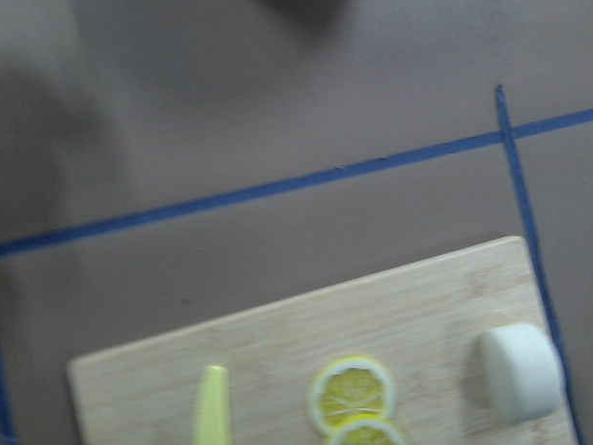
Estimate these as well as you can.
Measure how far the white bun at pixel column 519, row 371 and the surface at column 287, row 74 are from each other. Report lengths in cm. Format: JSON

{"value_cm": 26.5}

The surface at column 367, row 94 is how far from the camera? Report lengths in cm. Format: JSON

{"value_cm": 34.7}

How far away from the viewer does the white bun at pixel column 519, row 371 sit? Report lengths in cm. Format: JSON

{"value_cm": 29.4}

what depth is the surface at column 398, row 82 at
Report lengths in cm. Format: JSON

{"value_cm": 34.9}

